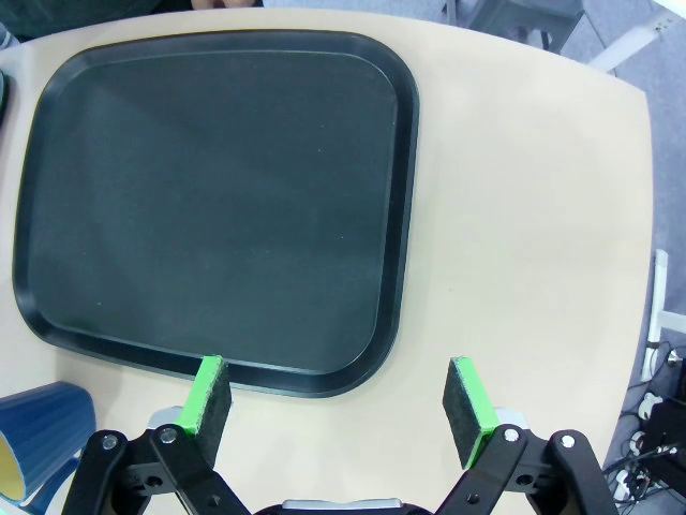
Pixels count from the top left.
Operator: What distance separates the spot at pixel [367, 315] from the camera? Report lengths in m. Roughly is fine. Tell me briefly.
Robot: 0.28 m or so.
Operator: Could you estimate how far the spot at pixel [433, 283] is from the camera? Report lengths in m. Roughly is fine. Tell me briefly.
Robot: About 0.28 m.
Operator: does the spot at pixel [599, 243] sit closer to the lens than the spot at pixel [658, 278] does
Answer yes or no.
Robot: Yes.
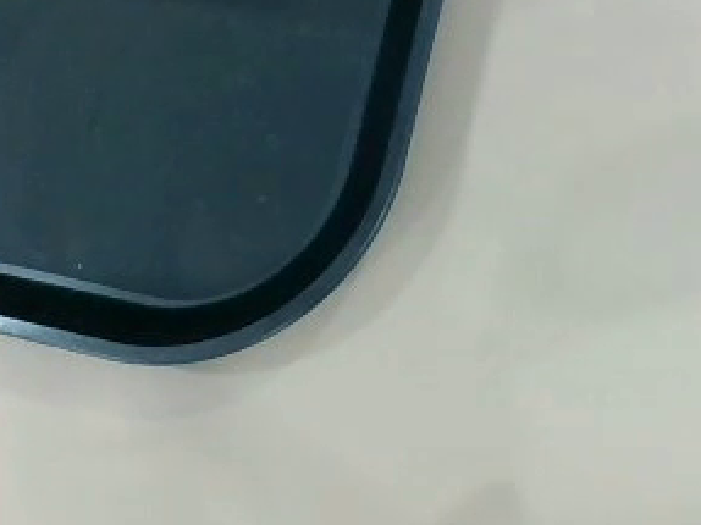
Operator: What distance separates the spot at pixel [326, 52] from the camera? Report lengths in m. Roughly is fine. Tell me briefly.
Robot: 0.22 m or so.
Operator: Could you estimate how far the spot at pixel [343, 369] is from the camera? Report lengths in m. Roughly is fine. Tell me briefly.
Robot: About 0.21 m.
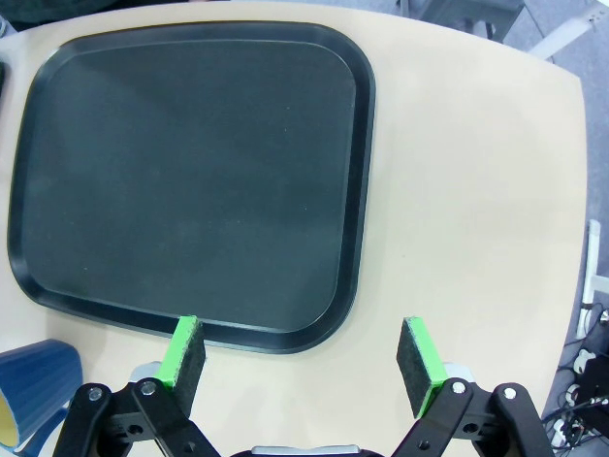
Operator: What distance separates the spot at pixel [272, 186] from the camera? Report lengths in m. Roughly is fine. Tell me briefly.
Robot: 0.28 m or so.
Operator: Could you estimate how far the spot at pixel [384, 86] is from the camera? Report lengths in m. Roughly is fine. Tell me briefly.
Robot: About 0.28 m.
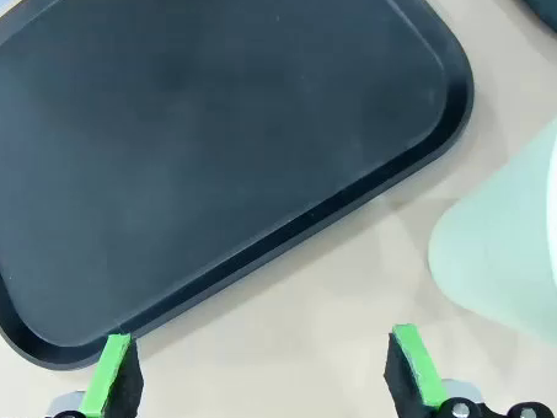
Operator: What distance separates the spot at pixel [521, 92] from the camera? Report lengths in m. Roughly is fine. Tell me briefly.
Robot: 0.25 m or so.
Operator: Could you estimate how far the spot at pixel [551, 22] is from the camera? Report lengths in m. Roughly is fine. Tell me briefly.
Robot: About 0.25 m.
